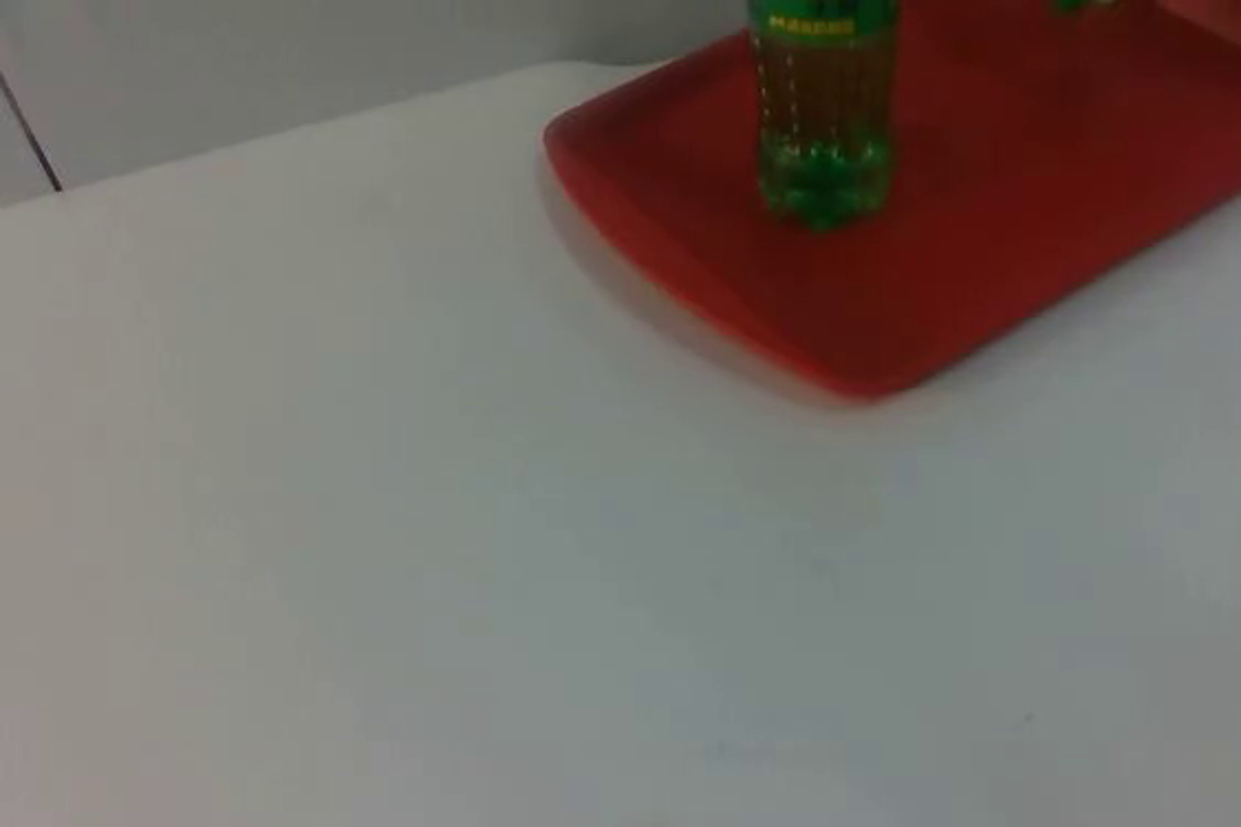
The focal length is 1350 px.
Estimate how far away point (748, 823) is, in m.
0.438
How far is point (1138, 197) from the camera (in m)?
0.633
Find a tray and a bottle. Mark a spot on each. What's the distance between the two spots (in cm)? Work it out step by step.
Tray: at (1061, 142), depth: about 66.5 cm
Bottle: at (825, 54), depth: about 56.4 cm
Difference across the image: about 12.4 cm
Depth difference = 66.5 - 56.4 = 10.1 cm
Distance = sqrt(difference across the image^2 + depth difference^2) = sqrt(12.4^2 + 10.1^2) = 16.0 cm
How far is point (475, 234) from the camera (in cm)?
65.3
